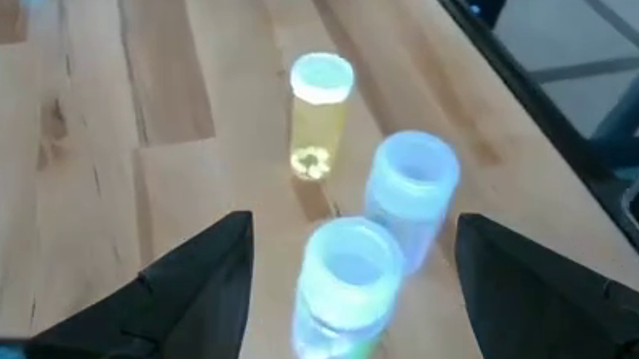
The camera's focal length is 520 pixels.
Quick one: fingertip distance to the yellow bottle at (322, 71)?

126 mm

